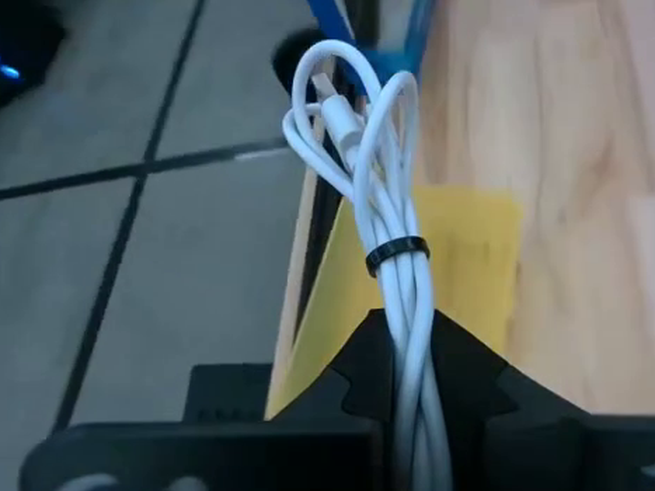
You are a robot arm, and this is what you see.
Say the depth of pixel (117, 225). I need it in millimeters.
1898 millimeters.

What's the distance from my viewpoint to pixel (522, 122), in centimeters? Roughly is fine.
Looks like 37 centimeters.

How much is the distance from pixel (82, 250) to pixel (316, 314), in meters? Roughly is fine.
They're about 1.86 meters apart.

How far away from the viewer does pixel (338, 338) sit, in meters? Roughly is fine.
0.34 meters.

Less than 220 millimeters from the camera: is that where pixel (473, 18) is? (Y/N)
N

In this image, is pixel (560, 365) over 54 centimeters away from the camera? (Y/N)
N

